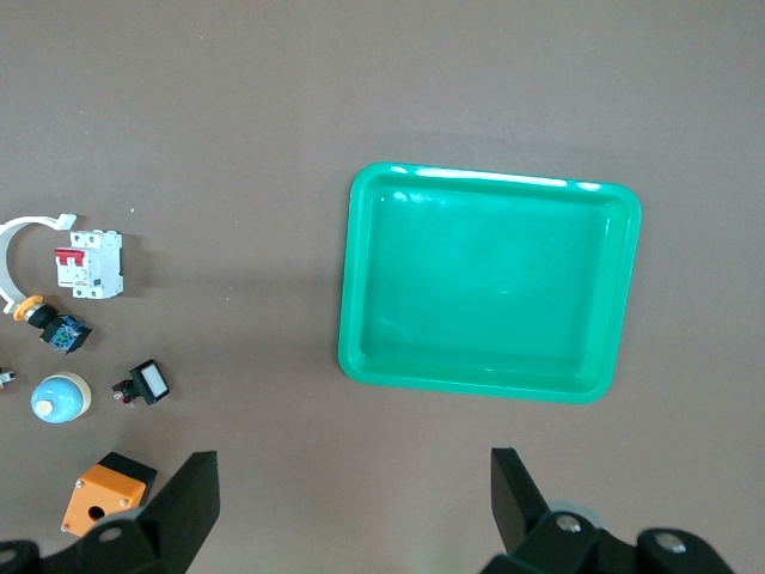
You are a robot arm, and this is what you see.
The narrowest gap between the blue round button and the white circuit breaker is 117 millimeters.
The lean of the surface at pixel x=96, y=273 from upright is 4°.
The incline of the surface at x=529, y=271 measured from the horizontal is 0°.
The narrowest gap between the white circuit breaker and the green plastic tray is 275 millimeters.
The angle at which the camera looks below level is 81°.
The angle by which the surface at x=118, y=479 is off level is 87°.
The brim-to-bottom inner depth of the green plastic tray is 26 millimeters.
